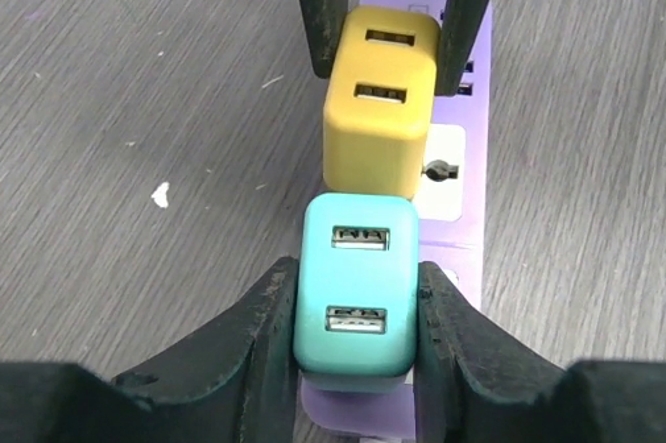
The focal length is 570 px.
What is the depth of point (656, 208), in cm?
21.4
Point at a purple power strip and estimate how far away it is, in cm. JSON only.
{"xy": [352, 414], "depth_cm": 14.4}
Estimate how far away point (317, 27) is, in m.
0.14
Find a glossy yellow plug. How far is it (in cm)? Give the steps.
Pixel: (384, 71)
Endpoints: (327, 95), (431, 109)
Apparent size = sqrt((431 - 327)**2 + (109 - 95)**2) = 105 px
True size ~ 2.5 cm
Depth = focal length * true size / apparent size = 570 * 2.5 / 105 = 13.6 cm
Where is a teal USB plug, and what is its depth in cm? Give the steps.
Pixel: (356, 286)
Endpoints: (299, 290), (416, 295)
Apparent size = sqrt((416 - 299)**2 + (295 - 290)**2) = 117 px
True size ~ 2.5 cm
Depth = focal length * true size / apparent size = 570 * 2.5 / 117 = 12.2 cm
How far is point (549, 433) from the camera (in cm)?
4.3
